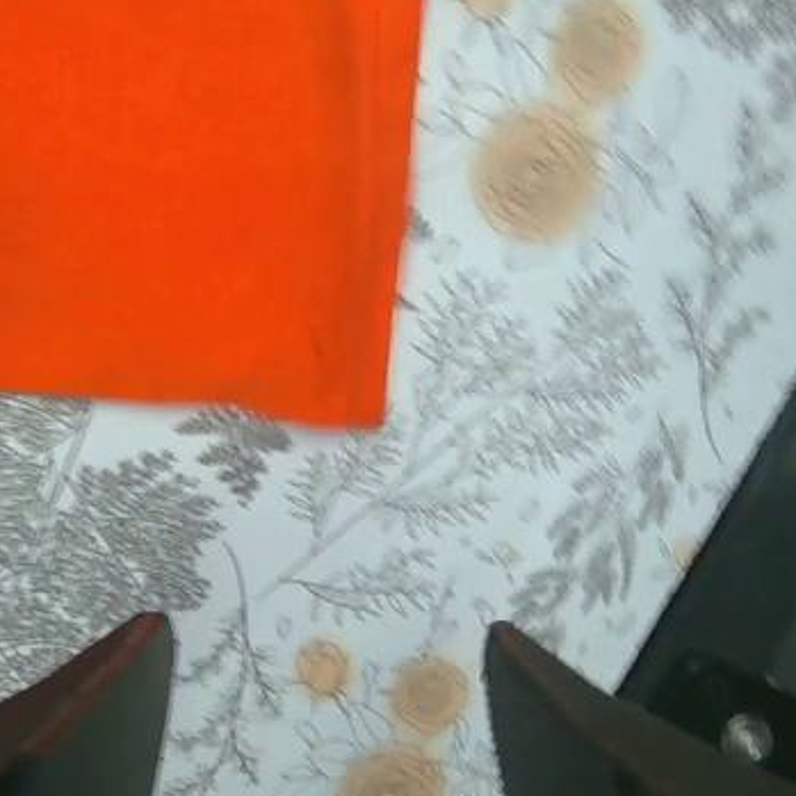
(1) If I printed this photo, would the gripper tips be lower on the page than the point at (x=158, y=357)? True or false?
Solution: true
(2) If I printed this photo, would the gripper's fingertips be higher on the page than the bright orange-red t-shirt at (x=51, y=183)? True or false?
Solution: false
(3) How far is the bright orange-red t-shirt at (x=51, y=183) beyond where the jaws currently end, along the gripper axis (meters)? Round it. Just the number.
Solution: 0.16
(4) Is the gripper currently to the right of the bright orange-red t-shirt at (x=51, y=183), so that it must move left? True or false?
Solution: true
